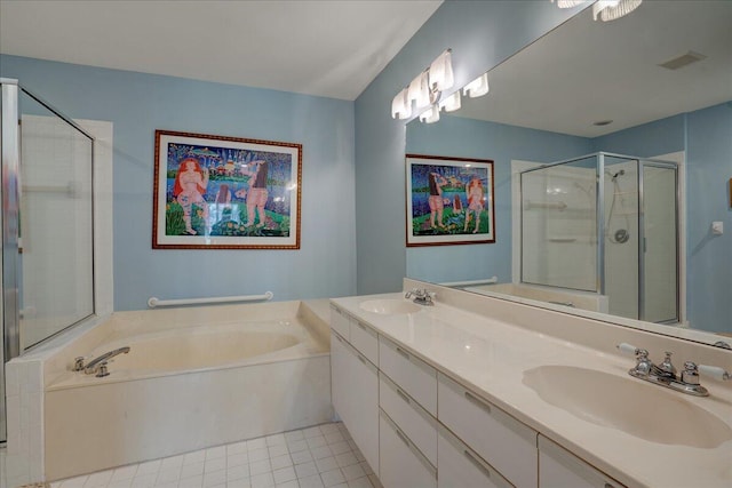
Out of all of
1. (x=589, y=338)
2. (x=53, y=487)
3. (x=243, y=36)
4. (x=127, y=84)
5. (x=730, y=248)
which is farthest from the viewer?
(x=127, y=84)

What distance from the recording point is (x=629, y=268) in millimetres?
1003

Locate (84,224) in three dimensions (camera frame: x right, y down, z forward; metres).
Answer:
(-1.99, -0.14, 2.28)

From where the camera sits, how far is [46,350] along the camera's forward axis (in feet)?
5.53

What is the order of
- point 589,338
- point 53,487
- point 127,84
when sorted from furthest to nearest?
point 127,84 > point 53,487 > point 589,338

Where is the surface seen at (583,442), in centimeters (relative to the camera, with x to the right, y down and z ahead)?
(38, 34, 56)

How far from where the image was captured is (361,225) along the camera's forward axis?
2.90 m

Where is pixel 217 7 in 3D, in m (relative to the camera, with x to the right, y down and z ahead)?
(-0.82, -1.32, 1.80)

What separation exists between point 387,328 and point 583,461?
821 mm

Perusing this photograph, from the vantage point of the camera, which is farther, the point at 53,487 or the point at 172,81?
the point at 172,81

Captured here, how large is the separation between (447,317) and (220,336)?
1798 millimetres

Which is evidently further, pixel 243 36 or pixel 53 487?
pixel 243 36

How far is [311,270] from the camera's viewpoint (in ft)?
9.60

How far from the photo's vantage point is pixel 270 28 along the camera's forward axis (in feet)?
6.48

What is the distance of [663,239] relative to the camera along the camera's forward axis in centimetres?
92

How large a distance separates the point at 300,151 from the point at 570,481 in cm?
276

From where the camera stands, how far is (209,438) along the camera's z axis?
184cm

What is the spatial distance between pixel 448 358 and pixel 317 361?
1.28 m

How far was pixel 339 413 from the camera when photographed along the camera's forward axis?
1.94 m

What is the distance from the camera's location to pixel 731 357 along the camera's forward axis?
0.75 m

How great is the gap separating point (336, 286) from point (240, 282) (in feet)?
2.75

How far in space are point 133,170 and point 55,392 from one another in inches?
61.4
